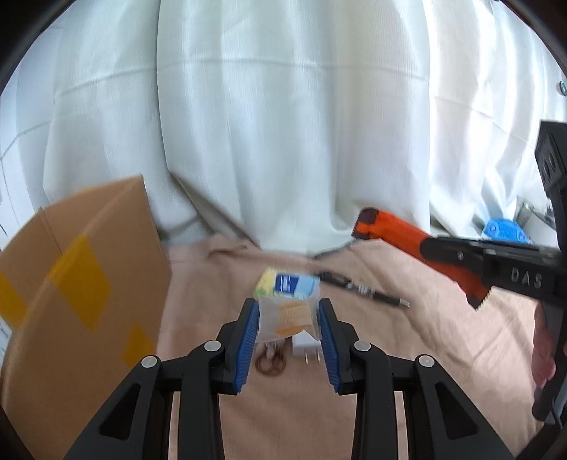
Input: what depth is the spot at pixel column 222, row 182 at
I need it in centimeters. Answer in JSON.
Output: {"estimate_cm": 27.7}
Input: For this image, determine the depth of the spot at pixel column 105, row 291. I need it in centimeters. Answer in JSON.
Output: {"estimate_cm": 12.9}
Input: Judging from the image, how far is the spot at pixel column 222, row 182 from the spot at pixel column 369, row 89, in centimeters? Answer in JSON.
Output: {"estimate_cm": 23.1}
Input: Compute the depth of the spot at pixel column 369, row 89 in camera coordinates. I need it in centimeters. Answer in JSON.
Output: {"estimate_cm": 21.0}
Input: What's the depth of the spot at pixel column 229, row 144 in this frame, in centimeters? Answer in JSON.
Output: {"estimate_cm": 25.3}
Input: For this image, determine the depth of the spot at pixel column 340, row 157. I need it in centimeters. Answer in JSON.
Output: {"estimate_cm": 31.7}
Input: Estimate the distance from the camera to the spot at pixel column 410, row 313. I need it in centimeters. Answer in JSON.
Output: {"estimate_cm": 24.7}
